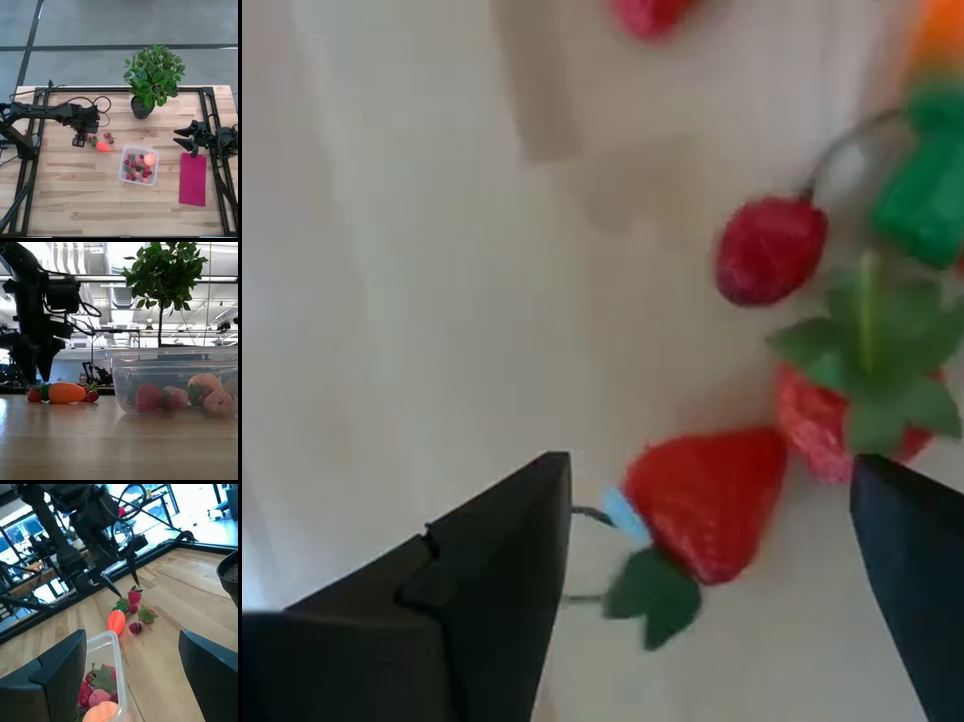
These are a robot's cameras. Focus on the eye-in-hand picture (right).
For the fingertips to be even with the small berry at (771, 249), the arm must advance 1.4 inches.
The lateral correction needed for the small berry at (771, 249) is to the right.
